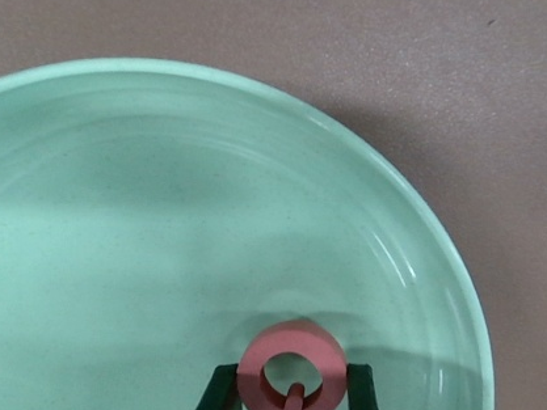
distance the green plate located at [99, 219] to the red letter located at [290, 379]: 78 mm
distance the spot at pixel [506, 199] to the spot at pixel [489, 58]: 43 mm
distance the spot at pixel [527, 231] to the spot at pixel [42, 11]: 160 mm
distance the spot at pixel [286, 356] to the spot at pixel [78, 260]: 71 mm
the red letter located at [290, 379] depth estimate: 162 mm
the green plate located at [99, 219] camera depth: 159 mm
depth of the spot at pixel [527, 231]: 152 mm
camera range to the spot at pixel [286, 356]: 161 mm
